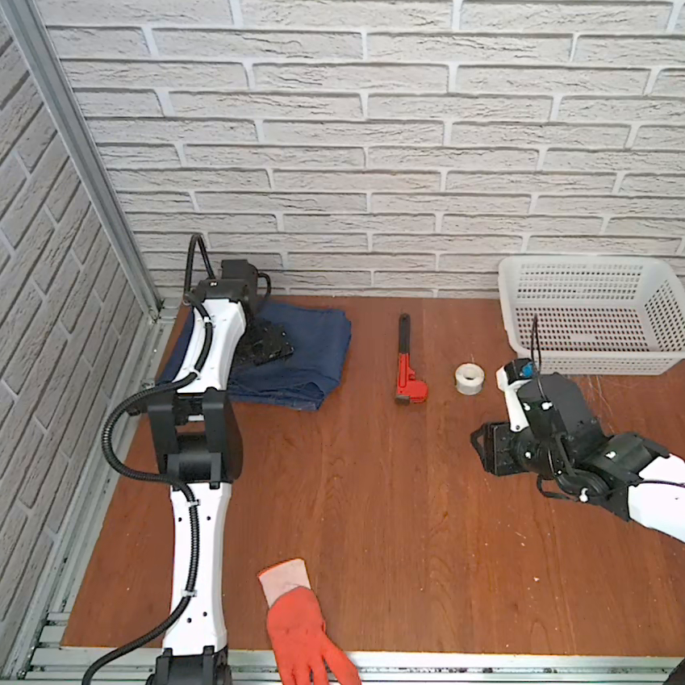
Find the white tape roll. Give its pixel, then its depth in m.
(470, 379), 1.099 m
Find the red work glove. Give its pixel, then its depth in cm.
(309, 662), 78.5 cm
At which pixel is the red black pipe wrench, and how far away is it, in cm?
(410, 389), 108.9 cm
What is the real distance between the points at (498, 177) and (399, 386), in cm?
42.1
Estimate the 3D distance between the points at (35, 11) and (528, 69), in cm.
72.2
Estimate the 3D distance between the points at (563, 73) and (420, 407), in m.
0.602
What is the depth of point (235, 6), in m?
0.833
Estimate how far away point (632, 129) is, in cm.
99.1
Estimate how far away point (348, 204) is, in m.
1.107
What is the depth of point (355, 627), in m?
0.829
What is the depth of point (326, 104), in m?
0.952
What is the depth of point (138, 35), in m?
0.867
